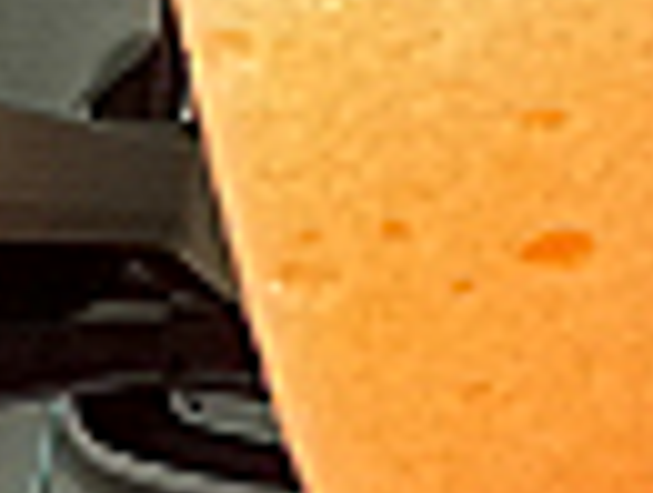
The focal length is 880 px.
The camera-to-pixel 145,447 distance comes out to 18.3 in.
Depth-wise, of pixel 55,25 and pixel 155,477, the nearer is pixel 155,477.
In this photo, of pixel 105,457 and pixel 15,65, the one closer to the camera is pixel 105,457.
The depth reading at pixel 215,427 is 19.4 in.
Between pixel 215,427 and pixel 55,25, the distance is 10.1 in.
